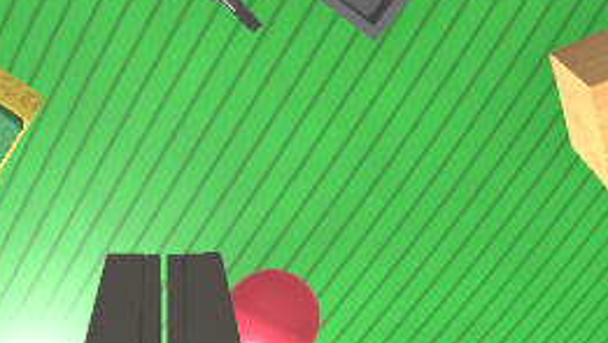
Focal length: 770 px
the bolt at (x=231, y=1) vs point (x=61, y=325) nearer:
the bolt at (x=231, y=1)
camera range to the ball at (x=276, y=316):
31.0 cm
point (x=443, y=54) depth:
30.6 cm
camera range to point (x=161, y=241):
33.7 cm
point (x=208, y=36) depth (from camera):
29.8 cm
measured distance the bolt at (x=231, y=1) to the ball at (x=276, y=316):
12.6 cm
